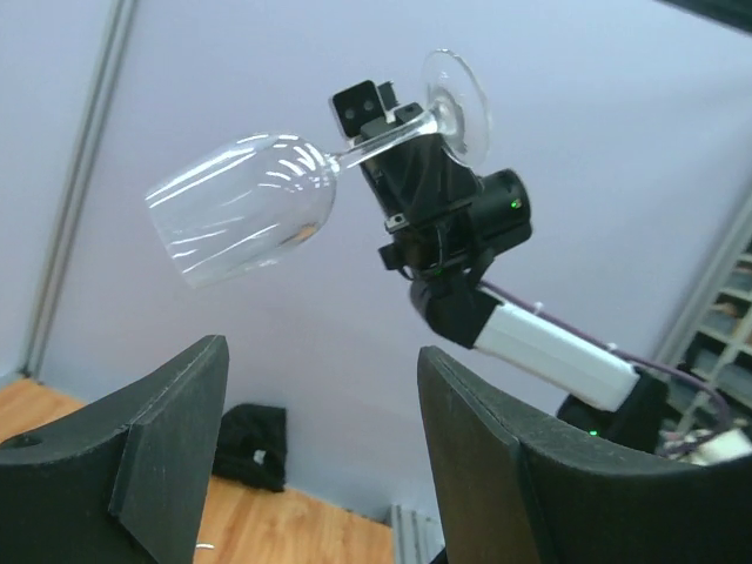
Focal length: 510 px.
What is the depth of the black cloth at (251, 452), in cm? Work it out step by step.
Real size ≈ 13.3 cm
Endpoints: (247, 484), (258, 406)
Apparent size = sqrt((258 - 247)^2 + (484 - 406)^2) = 79 px
Distance from the camera = focal length * real size / apparent size = 510 * 13.3 / 79 = 85.9 cm
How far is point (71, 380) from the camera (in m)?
0.96
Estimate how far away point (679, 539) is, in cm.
4.4
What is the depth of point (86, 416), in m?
0.09
